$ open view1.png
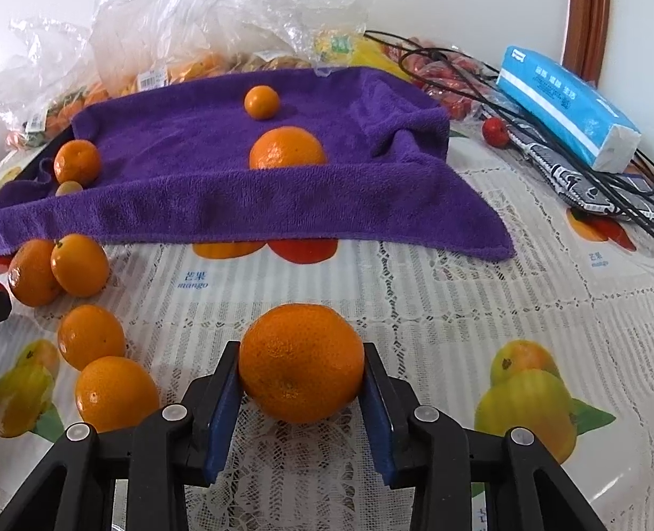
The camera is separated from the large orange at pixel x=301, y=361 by 4 inches.
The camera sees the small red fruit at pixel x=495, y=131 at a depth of 10 inches.
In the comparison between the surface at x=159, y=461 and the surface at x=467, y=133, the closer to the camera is the surface at x=159, y=461.
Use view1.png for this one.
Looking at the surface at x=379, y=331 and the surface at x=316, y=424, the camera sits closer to the surface at x=316, y=424.
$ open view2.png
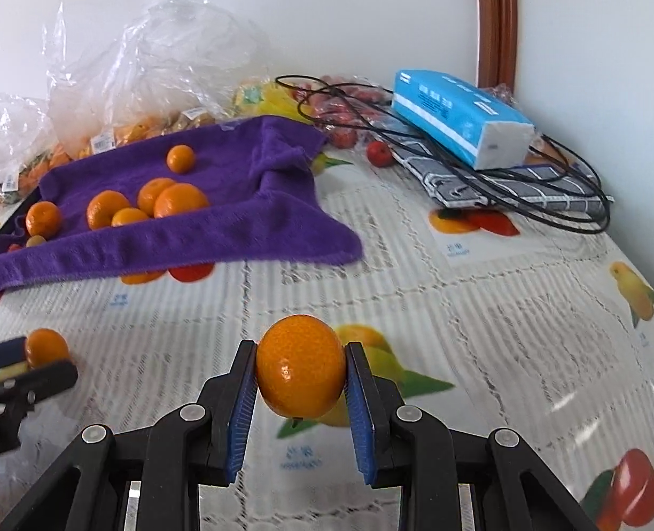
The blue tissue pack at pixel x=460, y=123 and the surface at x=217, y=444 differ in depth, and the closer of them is the surface at x=217, y=444.
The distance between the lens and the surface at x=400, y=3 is 16 inches.
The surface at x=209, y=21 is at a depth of 11 inches.
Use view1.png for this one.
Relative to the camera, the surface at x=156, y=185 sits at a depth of 6 inches.
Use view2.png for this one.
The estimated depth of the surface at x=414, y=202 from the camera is 11 inches.
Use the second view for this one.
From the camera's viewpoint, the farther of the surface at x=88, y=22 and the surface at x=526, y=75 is the surface at x=526, y=75.
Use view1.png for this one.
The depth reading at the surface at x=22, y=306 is 6 inches.
